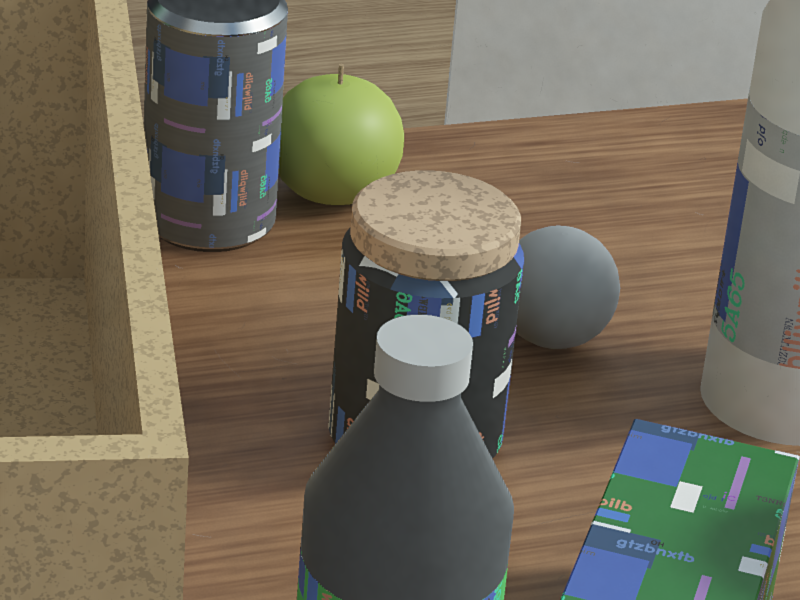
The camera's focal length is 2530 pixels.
Operator: What is the true 3D distance from the point at (47, 319) to the jar at pixel (432, 271)?
[A] 0.152 m
[B] 0.224 m
[C] 0.103 m
Robot: B
Operator: How far apart, point to point, are the bottle at pixel (409, 484) and the can at pixel (214, 118)?
[A] 0.795 m
[B] 0.429 m
[C] 2.725 m
[D] 1.472 m
Robot: B
Operator: Please estimate how far the ball at pixel (565, 287) lies from the point at (678, 320).
[A] 0.032 m
[B] 0.090 m
[C] 0.019 m
[D] 0.053 m
Robot: B
Operator: From where this photo was taken, how far away is the bottle at pixel (409, 484)?
[A] 0.510 m
[B] 1.216 m
[C] 0.330 m
[D] 0.787 m
Robot: D
Operator: distance the point at (315, 158) and the point at (128, 81)
[A] 0.116 m
[B] 0.249 m
Robot: B
Operator: camera distance: the jar at pixel (432, 271) less than the can at pixel (214, 118)?
[A] No
[B] Yes
Robot: B
